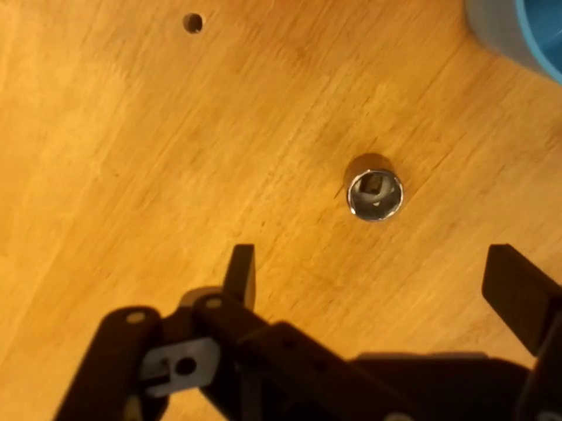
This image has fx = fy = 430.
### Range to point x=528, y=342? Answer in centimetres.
13.1 centimetres

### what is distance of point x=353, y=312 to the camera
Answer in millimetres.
264 millimetres

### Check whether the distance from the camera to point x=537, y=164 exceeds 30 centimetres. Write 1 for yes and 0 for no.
0

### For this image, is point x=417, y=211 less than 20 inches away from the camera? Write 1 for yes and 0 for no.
1

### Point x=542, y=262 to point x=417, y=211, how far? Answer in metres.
0.079 metres

